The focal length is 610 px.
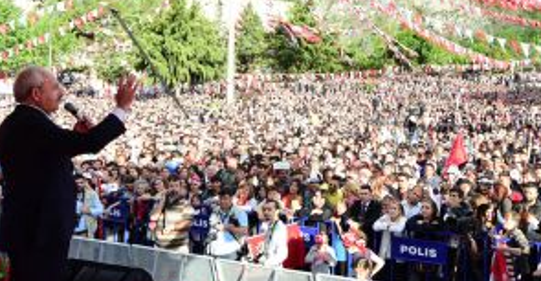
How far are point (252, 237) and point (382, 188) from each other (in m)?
2.73

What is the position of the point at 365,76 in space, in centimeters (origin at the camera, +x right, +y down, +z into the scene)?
(834, -557, 5281)

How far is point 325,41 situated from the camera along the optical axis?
65.4m

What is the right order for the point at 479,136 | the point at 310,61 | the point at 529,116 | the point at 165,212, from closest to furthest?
the point at 165,212, the point at 479,136, the point at 529,116, the point at 310,61

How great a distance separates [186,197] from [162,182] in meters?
0.84

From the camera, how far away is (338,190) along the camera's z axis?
9860 millimetres

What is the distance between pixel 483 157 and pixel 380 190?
518 cm

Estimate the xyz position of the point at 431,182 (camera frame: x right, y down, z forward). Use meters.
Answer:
(3.18, 0.83, 11.75)

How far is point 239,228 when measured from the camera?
27.3ft

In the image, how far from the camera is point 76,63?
255 feet

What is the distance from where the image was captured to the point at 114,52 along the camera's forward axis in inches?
2804

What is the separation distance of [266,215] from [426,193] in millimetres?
2329

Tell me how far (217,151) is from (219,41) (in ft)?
143

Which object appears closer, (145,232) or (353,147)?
(145,232)

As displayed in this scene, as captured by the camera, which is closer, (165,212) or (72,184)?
(72,184)

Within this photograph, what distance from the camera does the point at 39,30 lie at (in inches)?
2562

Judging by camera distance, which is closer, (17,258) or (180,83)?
(17,258)

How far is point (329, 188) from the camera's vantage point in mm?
9736

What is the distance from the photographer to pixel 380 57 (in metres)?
73.4

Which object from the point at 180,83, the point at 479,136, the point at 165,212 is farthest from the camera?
the point at 180,83

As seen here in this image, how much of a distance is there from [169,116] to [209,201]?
74.7ft

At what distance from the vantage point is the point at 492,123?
79.6 ft

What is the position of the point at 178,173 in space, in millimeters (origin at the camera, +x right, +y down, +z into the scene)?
(-1781, 671, 12643)
